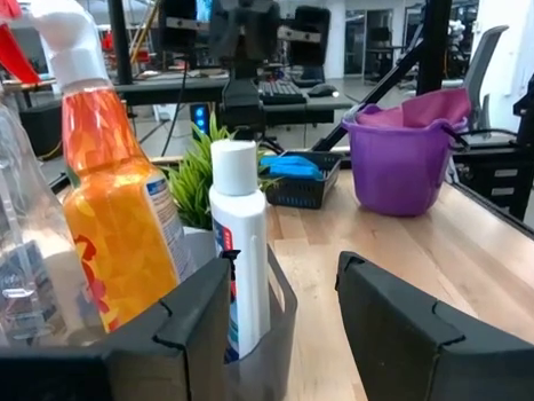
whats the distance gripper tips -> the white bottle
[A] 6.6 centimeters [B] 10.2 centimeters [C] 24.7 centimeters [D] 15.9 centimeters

[B] 10.2 centimeters

